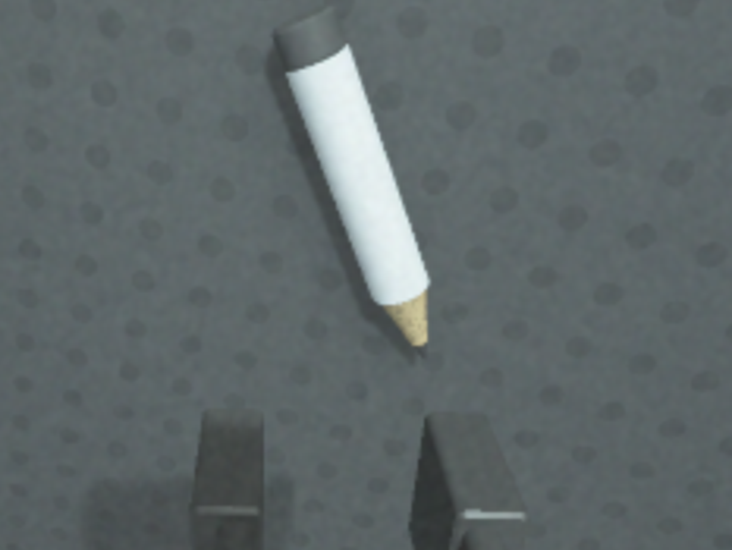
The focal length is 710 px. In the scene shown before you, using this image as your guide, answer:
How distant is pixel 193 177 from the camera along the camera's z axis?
0.197 metres

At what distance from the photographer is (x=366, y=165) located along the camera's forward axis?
17.9 cm

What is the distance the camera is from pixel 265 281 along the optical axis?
213 mm

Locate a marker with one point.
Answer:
(356,165)

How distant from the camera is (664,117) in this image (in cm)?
18.8

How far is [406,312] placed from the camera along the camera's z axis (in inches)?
7.91
